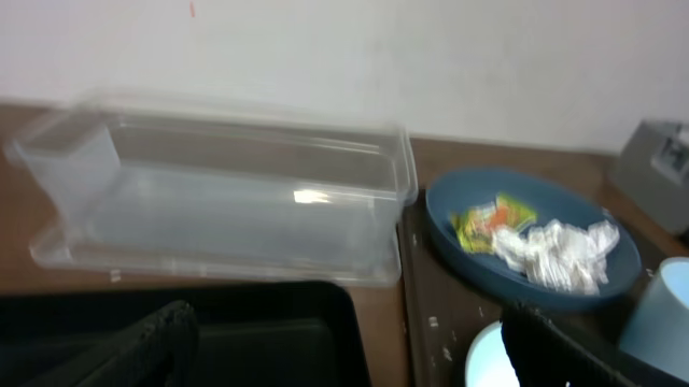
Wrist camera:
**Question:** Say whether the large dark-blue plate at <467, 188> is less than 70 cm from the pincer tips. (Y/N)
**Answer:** Y

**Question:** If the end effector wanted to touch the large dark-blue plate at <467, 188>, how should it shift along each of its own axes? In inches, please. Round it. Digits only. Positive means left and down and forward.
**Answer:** -6, 4, 12

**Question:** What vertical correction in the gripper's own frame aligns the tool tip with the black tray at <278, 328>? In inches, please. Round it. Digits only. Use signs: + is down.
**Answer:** 6

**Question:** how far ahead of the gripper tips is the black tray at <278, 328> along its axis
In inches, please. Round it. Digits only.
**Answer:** 5

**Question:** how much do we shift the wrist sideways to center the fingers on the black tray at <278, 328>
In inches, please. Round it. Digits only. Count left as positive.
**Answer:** 2

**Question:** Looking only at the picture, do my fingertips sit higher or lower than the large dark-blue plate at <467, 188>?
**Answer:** lower

